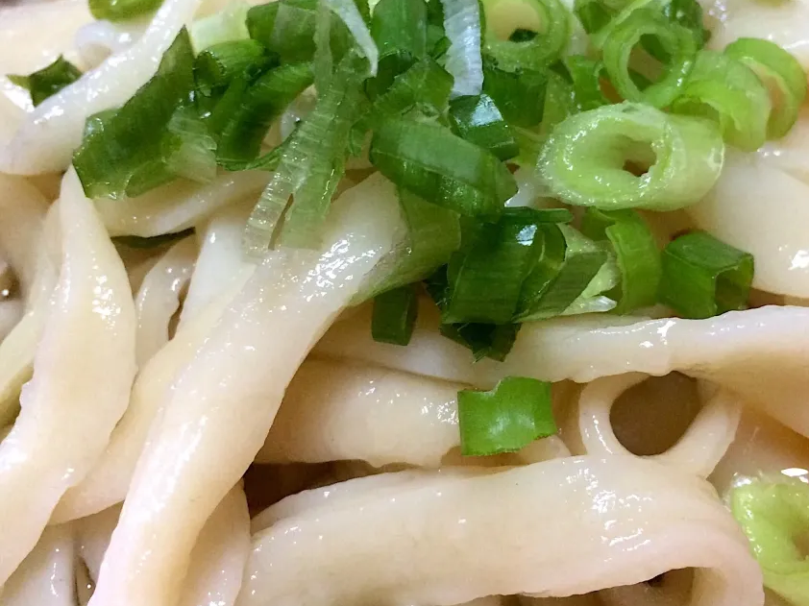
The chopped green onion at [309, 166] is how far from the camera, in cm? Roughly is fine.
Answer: Roughly 11 centimeters from the viewpoint.
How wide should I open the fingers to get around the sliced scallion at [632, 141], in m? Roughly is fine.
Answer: Close to 0.01 meters.
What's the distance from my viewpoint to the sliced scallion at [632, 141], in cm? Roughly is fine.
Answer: Estimated at 12 centimeters.
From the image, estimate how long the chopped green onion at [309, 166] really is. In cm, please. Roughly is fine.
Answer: 2 centimeters, roughly.
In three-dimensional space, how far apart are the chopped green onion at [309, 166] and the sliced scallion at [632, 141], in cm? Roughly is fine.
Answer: approx 3 centimeters
